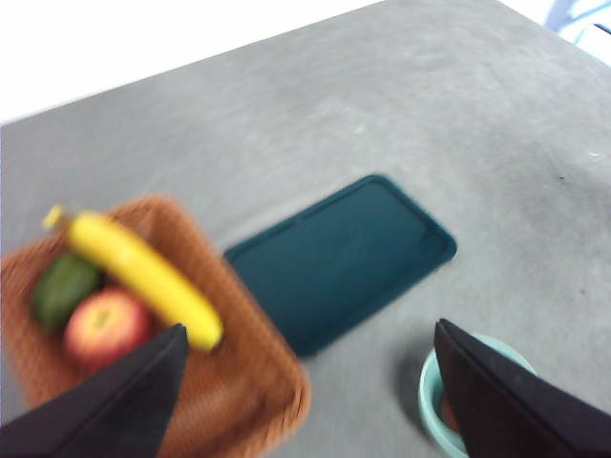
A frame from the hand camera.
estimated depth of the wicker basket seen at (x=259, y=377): 0.415 metres
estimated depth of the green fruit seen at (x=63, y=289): 0.405 metres
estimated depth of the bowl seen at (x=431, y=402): 0.433 metres
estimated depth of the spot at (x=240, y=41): 0.768 metres
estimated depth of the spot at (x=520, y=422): 0.080 metres
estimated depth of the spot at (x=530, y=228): 0.594 metres
